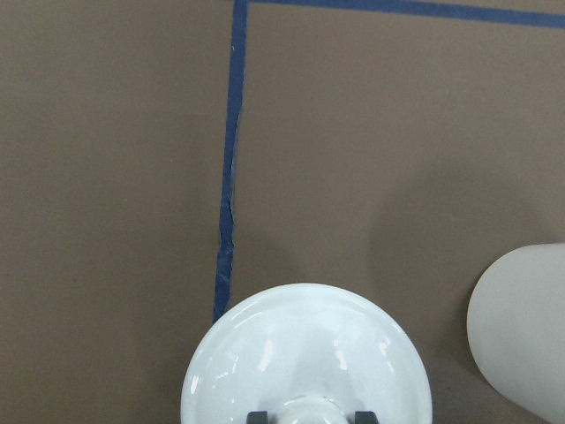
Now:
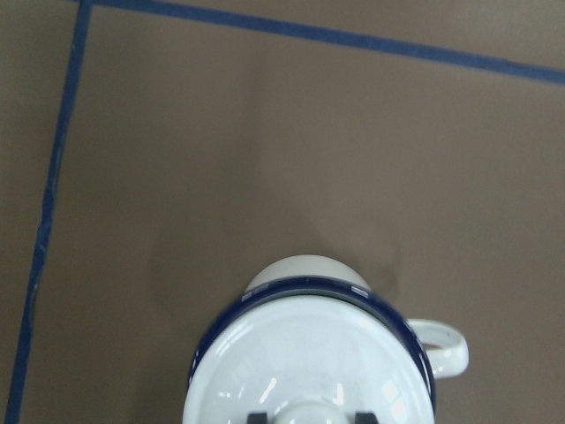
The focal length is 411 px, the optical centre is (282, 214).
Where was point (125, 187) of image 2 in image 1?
[312, 193]
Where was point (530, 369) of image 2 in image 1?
out of view
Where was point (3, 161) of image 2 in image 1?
[167, 180]
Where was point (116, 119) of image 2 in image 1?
[291, 121]
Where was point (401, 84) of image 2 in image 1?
out of view
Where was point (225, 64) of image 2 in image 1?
[400, 52]
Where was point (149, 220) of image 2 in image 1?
[343, 226]
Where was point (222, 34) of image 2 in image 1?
[391, 21]
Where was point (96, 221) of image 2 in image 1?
[284, 235]
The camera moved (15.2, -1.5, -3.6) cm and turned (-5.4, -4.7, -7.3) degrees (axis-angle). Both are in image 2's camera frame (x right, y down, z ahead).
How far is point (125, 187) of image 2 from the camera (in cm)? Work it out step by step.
Same point in image 1: (312, 193)
Lens distortion: small
With the camera's turn undone = (312, 193) rotated by (5.4, 4.7, 7.3) degrees = (352, 160)
Parallax in x = 352 - 125 = 227 px
Pixels from centre = 352 - 282 = 70 px
Depth = (focal length * move right - pixels from centre * move ahead) / parallax = (411 * 15.2 - 70 * (-3.6)) / 227 = (6247.2 - (-252)) / 227 = 6499.2 / 227 = 28.6 cm
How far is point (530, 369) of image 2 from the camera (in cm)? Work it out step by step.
Same point in image 1: out of view, so can't triangulate
Estimated depth ≈ 28.2 cm
